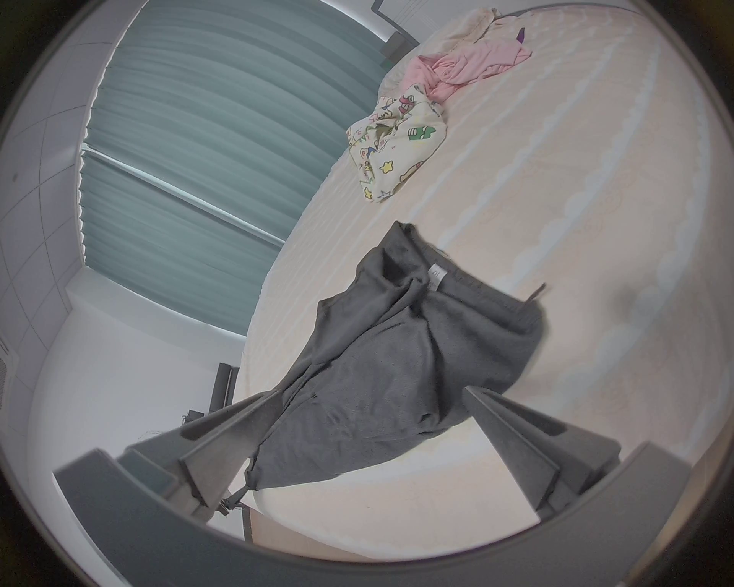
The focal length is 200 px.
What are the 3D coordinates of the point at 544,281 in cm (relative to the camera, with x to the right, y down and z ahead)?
(11.3, -0.7, 9.9)

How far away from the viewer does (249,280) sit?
1.889 m

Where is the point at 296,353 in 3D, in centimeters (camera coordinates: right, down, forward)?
(-13.7, 11.9, 36.9)

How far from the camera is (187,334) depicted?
1854 millimetres

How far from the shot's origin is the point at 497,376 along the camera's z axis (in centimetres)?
9.8

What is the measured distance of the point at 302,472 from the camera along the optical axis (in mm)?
197

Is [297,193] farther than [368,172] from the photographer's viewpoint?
Yes

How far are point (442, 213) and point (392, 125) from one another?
27.8cm

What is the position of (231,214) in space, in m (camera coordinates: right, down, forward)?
(-1.159, -0.675, 1.429)

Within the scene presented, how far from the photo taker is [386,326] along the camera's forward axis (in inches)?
7.26

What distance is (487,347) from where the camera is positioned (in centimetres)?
11.0

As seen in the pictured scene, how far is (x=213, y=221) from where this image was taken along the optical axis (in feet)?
4.670

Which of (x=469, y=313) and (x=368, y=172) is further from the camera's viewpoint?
(x=368, y=172)

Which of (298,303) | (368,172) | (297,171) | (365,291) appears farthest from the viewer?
(297,171)

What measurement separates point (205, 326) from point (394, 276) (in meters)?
2.826

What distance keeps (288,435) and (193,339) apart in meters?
2.566

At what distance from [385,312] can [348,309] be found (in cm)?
7.9

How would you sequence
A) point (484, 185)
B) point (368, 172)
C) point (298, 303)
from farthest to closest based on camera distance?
point (298, 303) > point (368, 172) > point (484, 185)

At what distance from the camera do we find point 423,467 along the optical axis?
110mm

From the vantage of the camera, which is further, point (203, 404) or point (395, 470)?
point (203, 404)

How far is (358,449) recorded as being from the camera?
0.487 feet

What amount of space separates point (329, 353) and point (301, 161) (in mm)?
1576

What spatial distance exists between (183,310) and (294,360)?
2546 millimetres
